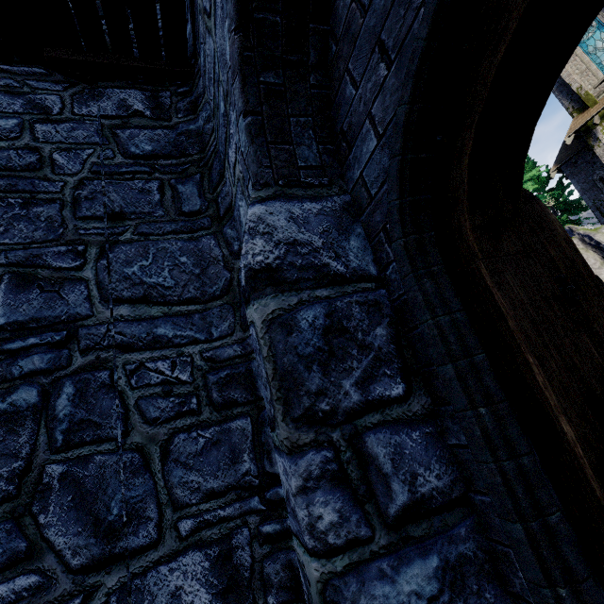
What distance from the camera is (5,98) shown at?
336 cm

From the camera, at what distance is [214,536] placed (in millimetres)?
2342

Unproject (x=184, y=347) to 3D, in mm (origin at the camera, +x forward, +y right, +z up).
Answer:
(2830, -1101, -429)

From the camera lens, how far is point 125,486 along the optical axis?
7.61 ft

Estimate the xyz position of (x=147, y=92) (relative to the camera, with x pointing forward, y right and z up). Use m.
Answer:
(3.96, -2.02, 2.75)

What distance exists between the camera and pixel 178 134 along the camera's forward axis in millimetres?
3799

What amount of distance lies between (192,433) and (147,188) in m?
2.66

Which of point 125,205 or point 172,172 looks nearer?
point 125,205

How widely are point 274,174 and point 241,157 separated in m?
0.38

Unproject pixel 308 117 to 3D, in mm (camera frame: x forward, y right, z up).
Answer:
(1921, 39, 1174)

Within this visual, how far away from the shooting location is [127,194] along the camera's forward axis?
3.30 metres

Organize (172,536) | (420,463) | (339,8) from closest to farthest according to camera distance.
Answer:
(420,463)
(339,8)
(172,536)

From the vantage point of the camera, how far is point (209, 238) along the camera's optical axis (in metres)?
3.28

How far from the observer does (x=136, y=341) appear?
9.00 ft

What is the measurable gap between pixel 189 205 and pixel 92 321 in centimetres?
159

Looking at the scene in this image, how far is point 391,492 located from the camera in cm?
128

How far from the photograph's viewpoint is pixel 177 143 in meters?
3.75

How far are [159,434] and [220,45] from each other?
10.7ft

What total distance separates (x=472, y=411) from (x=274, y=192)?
147 cm

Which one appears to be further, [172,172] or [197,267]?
[172,172]

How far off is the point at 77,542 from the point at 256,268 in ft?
7.75

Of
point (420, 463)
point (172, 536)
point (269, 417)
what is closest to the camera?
point (420, 463)

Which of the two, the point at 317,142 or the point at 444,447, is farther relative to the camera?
the point at 317,142
